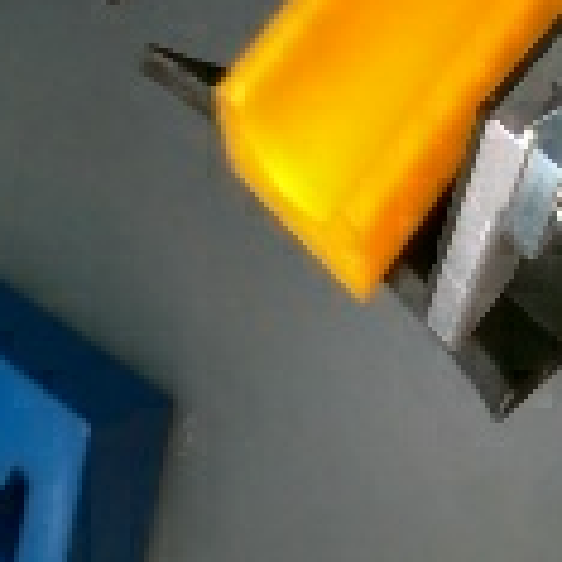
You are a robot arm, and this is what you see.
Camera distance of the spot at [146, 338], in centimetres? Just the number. 30.9
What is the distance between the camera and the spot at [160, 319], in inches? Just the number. 12.0
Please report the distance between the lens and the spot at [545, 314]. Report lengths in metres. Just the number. 0.225
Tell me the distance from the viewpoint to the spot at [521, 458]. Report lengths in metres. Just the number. 0.238
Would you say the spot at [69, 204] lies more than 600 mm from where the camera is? no
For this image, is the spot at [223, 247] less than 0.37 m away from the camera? yes
